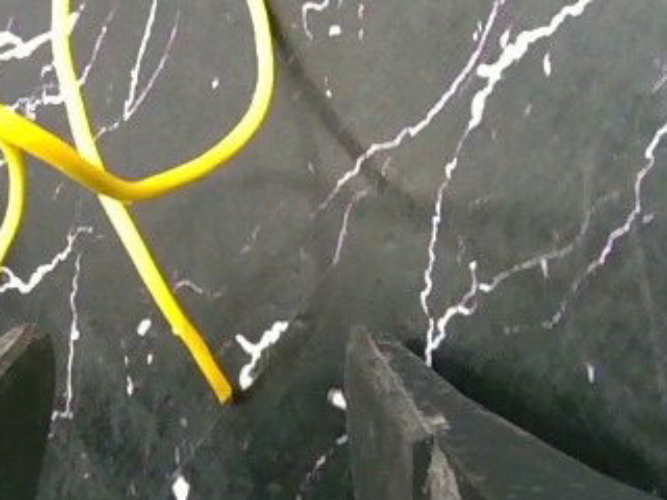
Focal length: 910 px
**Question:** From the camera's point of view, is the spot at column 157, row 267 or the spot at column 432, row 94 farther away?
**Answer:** spot at column 157, row 267

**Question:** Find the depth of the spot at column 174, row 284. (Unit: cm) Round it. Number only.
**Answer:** 18

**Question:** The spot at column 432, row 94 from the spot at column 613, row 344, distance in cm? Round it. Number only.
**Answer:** 5

